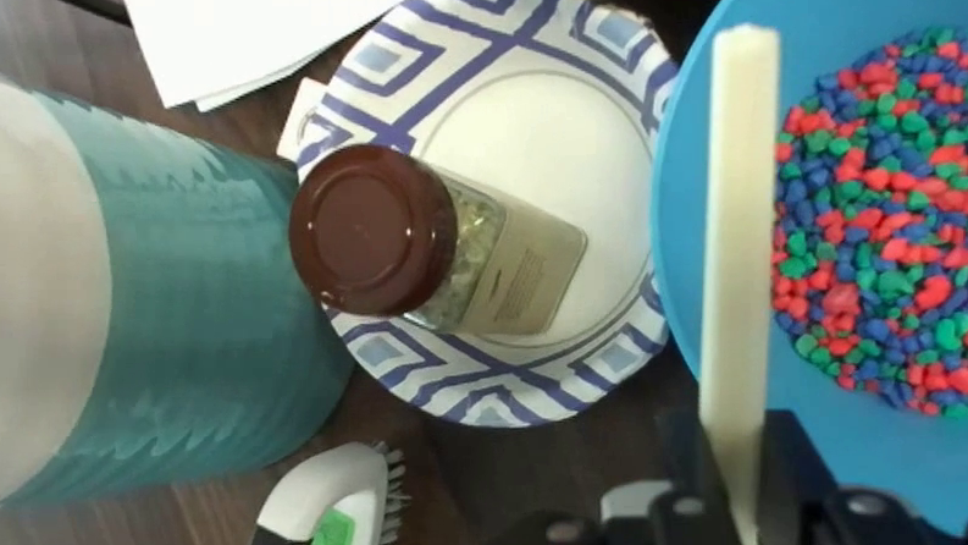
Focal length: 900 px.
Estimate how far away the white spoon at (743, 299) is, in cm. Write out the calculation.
Physical size ≈ 1.1 cm
Endpoints: (704, 299), (771, 300)
Size in the image = √((771 - 704)² + (300 - 299)²) = 67 px
Distance = focal length × physical size / size in the image = 900 × 1.1 / 67 = 14.8 cm
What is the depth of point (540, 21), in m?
0.302
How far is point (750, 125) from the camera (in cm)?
14.6
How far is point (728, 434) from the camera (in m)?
0.158
